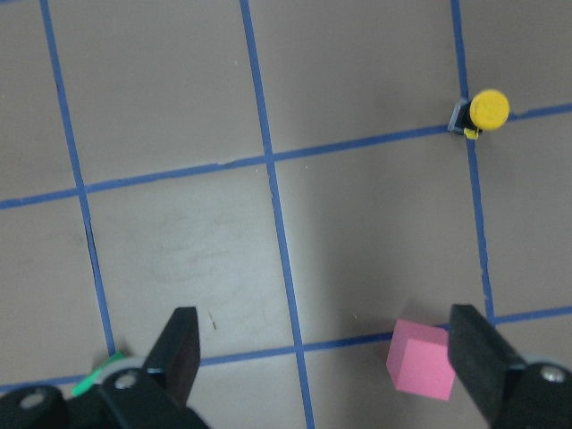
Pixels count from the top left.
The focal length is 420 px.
<question>How far forward until the jaws are level with the pink cube? Report lengths in metres. Roughly is fine. Leave out the unit.</question>
<answer>0.27</answer>
<question>Which way in the onboard image, up or down, gets the tool pointing at the pink cube?</question>
<answer>down</answer>
<question>How far to the side of the end effector does the pink cube lie? Report lengths in metres. Roughly is fine.</question>
<answer>right by 0.12</answer>
